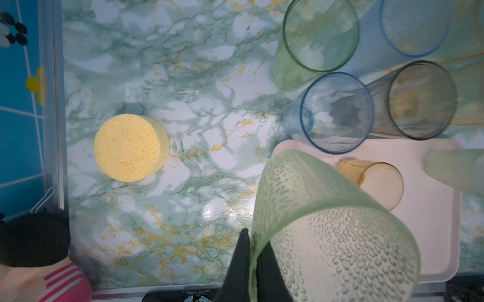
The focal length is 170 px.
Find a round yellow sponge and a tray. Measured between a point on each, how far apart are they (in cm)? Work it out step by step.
Round yellow sponge: pixel (131, 145), depth ≈ 27.2 cm
Tray: pixel (427, 209), depth ≈ 34.4 cm
Difference across the image ≈ 56.4 cm
Depth difference = 34.4 − 27.2 = 7.2 cm
Straight-line distance = √(difference across the image² + depth difference²) = √(56.4² + 7.2²) = 56.9 cm
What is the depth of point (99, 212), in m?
0.306
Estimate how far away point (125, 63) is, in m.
0.299
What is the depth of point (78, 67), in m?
0.294
